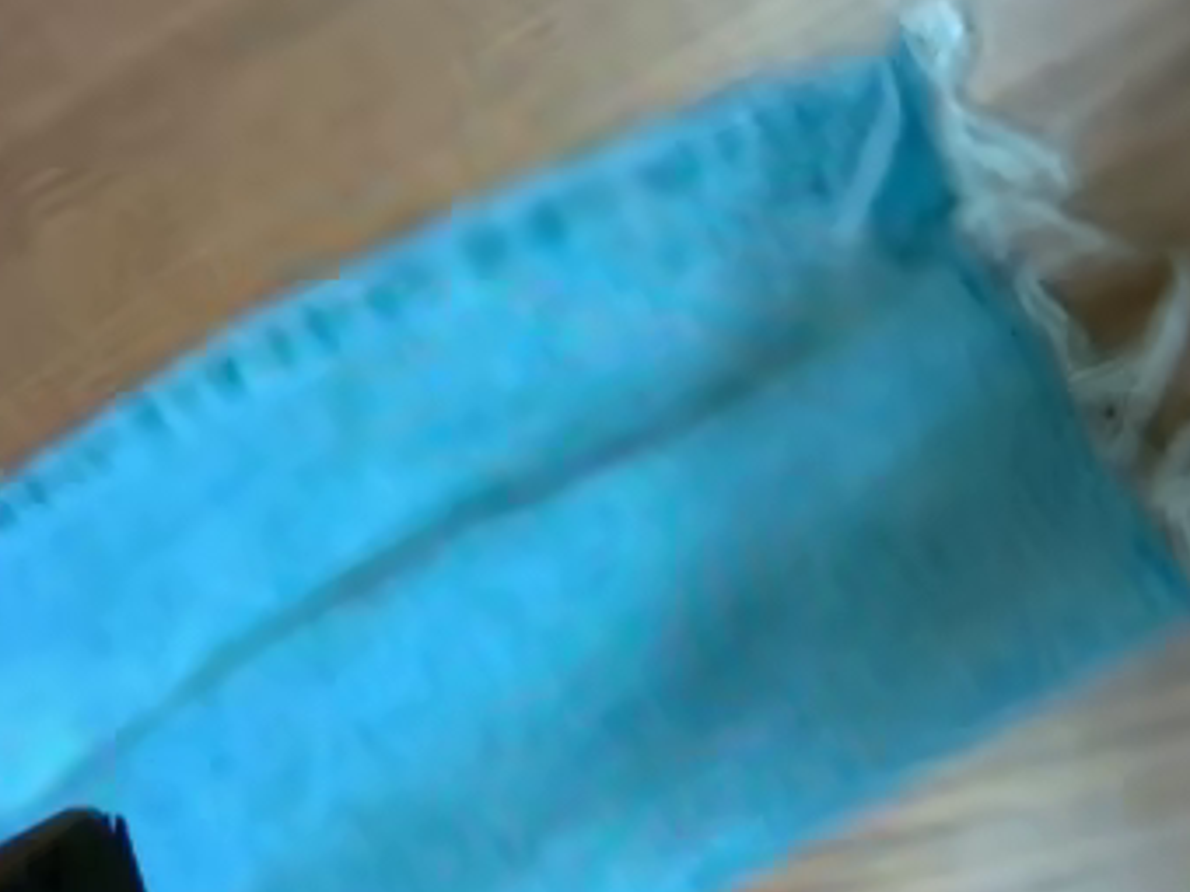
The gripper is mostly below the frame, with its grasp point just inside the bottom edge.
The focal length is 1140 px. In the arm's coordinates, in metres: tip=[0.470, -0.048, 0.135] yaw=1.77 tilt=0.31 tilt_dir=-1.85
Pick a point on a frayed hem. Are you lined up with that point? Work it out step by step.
Frayed hem: at (1093, 358)
Where the gripper would land: (862, 441)
Error right in the image ≈ 0.042 m
Error up in the image ≈ 0.019 m
Image right, in the arm's axes = (cos(yaw), sin(yaw)) = (cos(1.77), sin(1.77)) = (-0.198, 0.980)
Image up, in the arm's axes = (-sin(yaw), cos(yaw)) = (-0.980, -0.198)
Move = error right * image right + error up * image up = 0.042 * (-0.198, 0.980) + 0.019 * (-0.980, -0.198) = (-0.027, 0.037) m
New position = tip + move = (0.470, -0.048) + (-0.027, 0.037) = (0.443, -0.011) m
Distance to move = sqrt((-0.027)^2 + 0.037^2) = 0.046 m
Lined up (within 0.02 m)? 0.046 >= 0.02, so no
